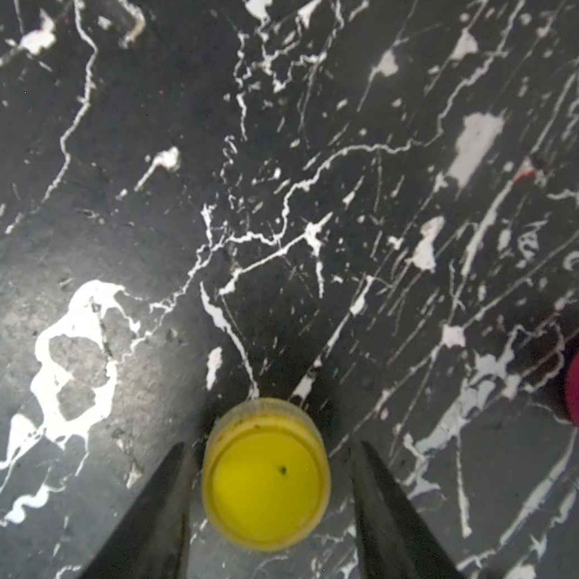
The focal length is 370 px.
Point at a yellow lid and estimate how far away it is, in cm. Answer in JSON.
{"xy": [265, 473], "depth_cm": 8.8}
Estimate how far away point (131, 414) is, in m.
0.103
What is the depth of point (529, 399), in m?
0.109
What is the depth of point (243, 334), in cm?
10.3
